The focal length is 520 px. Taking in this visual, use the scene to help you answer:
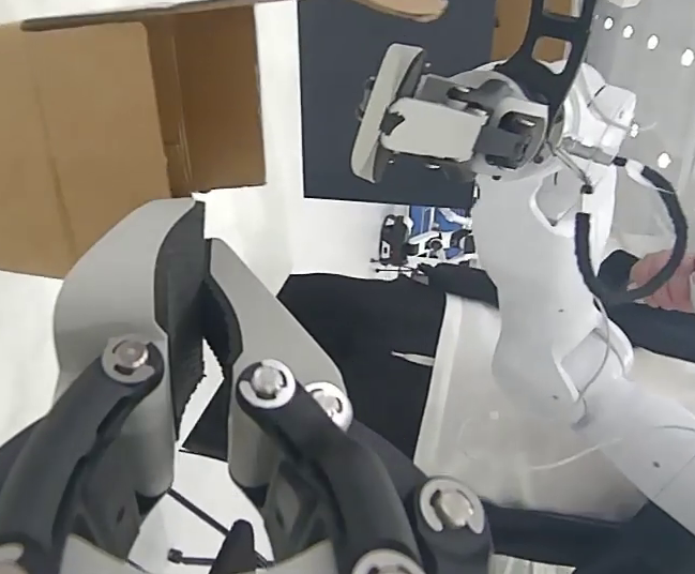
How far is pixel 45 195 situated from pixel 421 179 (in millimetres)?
1105

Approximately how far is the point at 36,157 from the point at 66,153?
0.012m

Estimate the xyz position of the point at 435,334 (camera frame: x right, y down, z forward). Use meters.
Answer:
(0.126, 0.070, 0.834)

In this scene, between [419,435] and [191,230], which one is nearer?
[191,230]

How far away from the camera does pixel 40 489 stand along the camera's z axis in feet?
0.205

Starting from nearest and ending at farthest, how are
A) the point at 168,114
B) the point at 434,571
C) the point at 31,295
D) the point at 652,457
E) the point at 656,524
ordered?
the point at 434,571 → the point at 168,114 → the point at 31,295 → the point at 652,457 → the point at 656,524

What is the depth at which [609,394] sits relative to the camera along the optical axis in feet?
1.913

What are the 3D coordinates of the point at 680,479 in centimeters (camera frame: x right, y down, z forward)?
(29.5, 17.2, 54.8)

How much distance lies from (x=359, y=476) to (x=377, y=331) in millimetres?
775

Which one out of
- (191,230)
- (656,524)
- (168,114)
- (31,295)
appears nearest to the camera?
(191,230)

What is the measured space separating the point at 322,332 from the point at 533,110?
0.636 meters

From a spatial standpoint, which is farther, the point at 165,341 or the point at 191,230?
the point at 191,230

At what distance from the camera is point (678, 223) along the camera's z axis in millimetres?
358

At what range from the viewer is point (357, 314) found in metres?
0.870

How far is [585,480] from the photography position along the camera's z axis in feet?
2.625

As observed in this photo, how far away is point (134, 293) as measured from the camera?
0.304 feet

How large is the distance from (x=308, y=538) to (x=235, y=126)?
0.507 ft

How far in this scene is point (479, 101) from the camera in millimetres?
263

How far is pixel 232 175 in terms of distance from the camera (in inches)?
8.01

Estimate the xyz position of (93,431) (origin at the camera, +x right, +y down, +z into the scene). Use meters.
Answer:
(-0.038, 0.023, 0.073)

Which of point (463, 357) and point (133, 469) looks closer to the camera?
point (133, 469)

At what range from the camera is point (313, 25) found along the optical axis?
108.1cm
